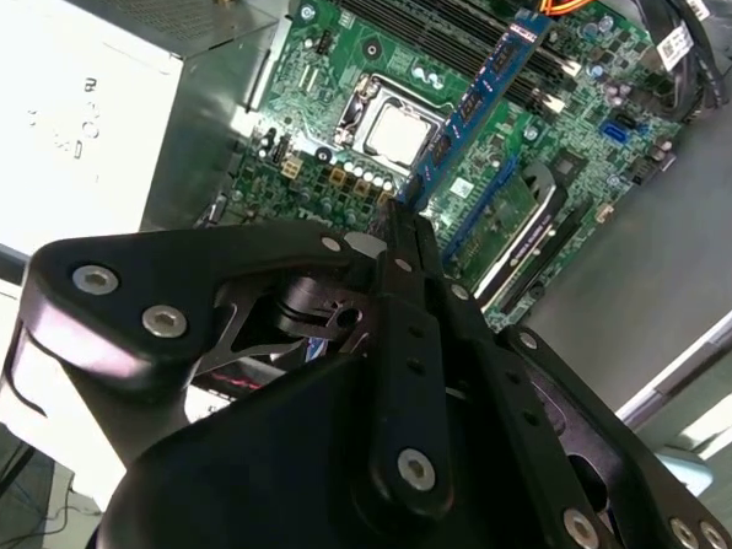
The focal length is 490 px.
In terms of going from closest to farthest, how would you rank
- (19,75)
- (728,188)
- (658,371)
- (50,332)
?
(50,332)
(19,75)
(658,371)
(728,188)

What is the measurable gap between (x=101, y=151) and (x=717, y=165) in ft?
1.012

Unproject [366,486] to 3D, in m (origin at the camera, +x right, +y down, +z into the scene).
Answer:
(0.000, 0.028, 0.064)

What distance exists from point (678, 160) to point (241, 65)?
265mm

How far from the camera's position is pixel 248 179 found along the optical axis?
0.343 m

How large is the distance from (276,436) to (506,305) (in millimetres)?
332

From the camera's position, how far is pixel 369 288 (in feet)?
0.389

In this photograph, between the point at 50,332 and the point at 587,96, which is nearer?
the point at 50,332

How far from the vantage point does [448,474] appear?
0.069m

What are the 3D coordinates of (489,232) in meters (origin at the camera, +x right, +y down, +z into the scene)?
(0.077, -0.026, 0.303)

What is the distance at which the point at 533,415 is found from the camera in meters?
0.089

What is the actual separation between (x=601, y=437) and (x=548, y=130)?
0.828ft

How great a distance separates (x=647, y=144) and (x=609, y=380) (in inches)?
6.08

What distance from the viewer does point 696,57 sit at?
0.740 feet

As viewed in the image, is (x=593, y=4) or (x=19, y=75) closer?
(x=19, y=75)

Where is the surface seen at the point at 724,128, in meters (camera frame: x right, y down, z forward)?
(0.204, -0.083, 0.272)

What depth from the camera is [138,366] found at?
6.9cm

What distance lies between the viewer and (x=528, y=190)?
27.7cm

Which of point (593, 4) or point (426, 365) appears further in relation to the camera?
point (593, 4)

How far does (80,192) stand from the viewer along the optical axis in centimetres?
19.8

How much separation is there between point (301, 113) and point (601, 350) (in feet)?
0.776

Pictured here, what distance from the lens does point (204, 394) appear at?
0.235m

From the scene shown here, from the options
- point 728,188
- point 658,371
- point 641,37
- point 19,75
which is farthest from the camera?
point 641,37
